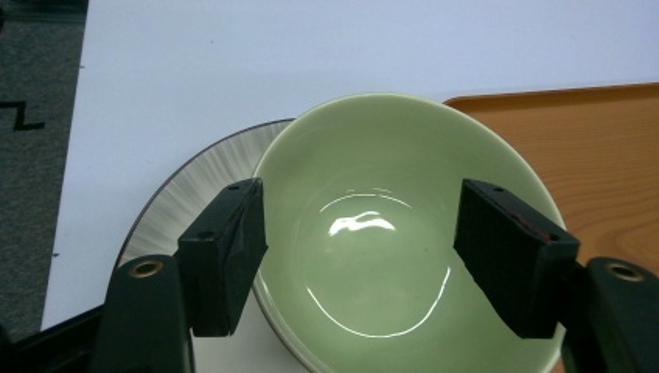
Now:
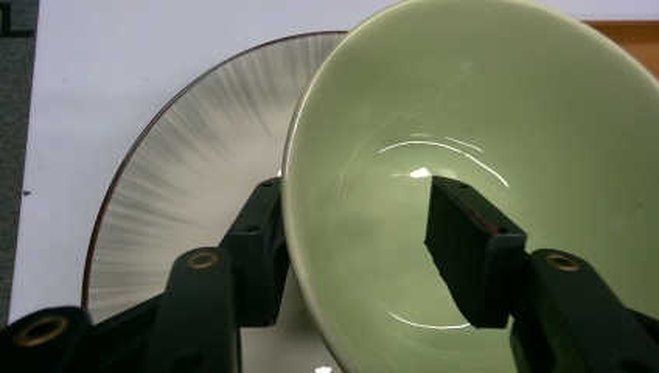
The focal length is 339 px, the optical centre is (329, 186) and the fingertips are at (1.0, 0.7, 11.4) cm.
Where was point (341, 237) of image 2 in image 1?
[300, 273]
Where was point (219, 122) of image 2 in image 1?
[206, 190]
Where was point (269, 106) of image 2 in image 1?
[244, 176]
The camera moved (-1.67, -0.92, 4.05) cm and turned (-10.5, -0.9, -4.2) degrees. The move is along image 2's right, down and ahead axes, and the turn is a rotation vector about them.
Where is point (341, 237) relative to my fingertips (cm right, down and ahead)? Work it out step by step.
Match in image 1: (300, 273)
Lens distortion: small
Corrected for the turn = (300, 273) rotated by (10.5, 0.9, 4.2) degrees = (302, 207)
Parallax in x = 302 - 341 = -39 px
Pixels from centre = 302 - 329 = -27 px
Depth = (focal length * move right - pixels from centre * move ahead) / parallax = (339 * (-1.67) - (-27) * 4.05) / (-39) = (-566.13 - (-109.35)) / (-39) = -456.78 / (-39) = 11.7 cm
Right of the camera = (x - centre x) * depth / focal length = (341 - 329) * 11.7 / 339 = 0.4 cm
Down from the camera = (y - centre y) * depth / focal length = (237 - 186) * 11.7 / 339 = 1.8 cm
Offset = (right, down, depth) - fingertips = (0.4, 1.8, 11.7) - (1.0, 0.7, 11.4) = (-0.6, 1.1, 0.3) cm
Between the fingers? maybe
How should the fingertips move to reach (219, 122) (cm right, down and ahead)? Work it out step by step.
Match in image 1: (206, 190)
Lens distortion: small
Corrected for the turn = (206, 190) rotated by (10.5, 0.9, 4.2) degrees = (212, 118)
Parallax in x = 212 - 219 = -7 px, too small to triangulate
Depth by eye ≈ 12.8 cm
Right of the camera = (x - centre x) * depth / focal length = (219 - 329) * 12.8 / 339 = -4.2 cm
Down from the camera = (y - centre y) * depth / focal length = (122 - 186) * 12.8 / 339 = -2.4 cm
Offset = (right, down, depth) - fingertips = (-4.2, -2.4, 12.8) - (1.0, 0.7, 11.4) = (-5.2, -3.1, 1.4) cm
Between the fingers? no
